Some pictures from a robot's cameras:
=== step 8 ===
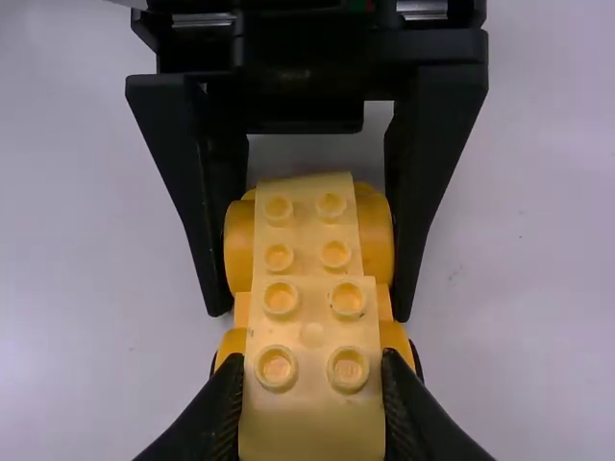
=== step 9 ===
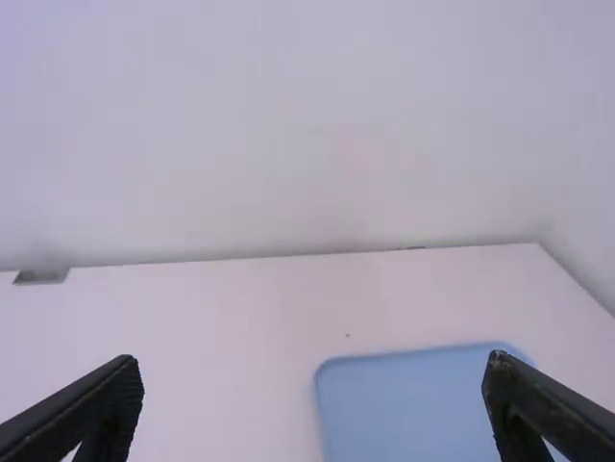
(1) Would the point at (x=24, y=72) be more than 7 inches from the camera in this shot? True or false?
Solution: True.
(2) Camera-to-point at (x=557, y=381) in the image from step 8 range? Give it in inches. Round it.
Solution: I'd say 5 inches.
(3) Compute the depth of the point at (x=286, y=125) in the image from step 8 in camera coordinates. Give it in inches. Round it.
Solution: Roughly 6 inches from the viewpoint.
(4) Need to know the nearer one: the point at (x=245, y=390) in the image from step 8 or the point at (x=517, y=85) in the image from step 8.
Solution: I'd say the point at (x=245, y=390) in the image from step 8.
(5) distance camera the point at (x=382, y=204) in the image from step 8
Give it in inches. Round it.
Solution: 5 inches, roughly.
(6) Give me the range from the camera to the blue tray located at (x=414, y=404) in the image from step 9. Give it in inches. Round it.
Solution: 16 inches or so.
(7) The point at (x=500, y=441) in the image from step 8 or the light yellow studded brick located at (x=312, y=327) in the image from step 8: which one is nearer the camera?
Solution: That's the light yellow studded brick located at (x=312, y=327) in the image from step 8.
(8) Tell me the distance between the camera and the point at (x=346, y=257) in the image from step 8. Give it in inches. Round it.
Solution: Somewhere near 4 inches.
